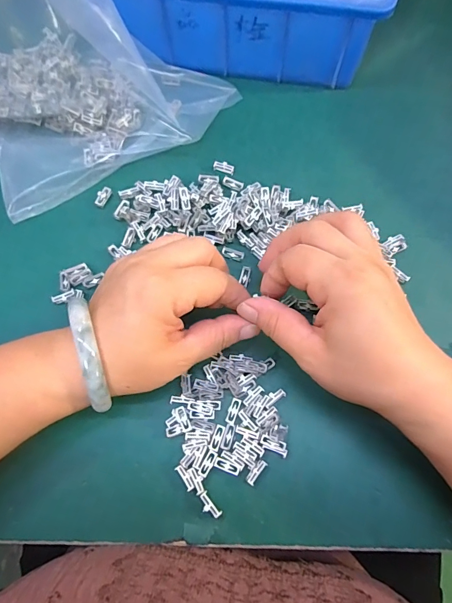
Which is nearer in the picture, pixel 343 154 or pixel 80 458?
pixel 80 458

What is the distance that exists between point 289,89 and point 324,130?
52 millimetres

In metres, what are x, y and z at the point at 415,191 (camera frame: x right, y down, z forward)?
(0.152, -0.087, 0.300)

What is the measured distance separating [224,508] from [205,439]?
44 millimetres

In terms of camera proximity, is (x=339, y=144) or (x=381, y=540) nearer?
(x=381, y=540)

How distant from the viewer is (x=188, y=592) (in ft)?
0.60

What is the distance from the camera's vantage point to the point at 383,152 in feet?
1.02

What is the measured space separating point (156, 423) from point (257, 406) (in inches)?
2.66

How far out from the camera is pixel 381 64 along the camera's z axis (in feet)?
1.12

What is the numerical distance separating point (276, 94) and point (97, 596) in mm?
378

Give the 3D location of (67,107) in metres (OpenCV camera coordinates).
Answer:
(-0.126, -0.153, 0.306)

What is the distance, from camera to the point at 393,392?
0.18 metres

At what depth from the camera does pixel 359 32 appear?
0.29 meters

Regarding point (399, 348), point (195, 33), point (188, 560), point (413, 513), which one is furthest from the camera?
point (195, 33)

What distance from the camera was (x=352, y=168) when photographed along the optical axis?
1.013ft

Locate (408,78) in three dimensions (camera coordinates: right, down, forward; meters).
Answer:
(0.161, -0.195, 0.336)

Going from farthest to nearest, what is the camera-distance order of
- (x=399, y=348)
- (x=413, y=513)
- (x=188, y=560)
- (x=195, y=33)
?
(x=195, y=33) → (x=413, y=513) → (x=188, y=560) → (x=399, y=348)

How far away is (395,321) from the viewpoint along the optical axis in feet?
0.59

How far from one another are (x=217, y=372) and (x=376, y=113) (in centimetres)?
25.7

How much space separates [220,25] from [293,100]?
8.1 centimetres

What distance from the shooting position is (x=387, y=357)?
176 millimetres

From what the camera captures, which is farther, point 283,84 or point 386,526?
point 283,84

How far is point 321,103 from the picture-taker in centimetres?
32.8
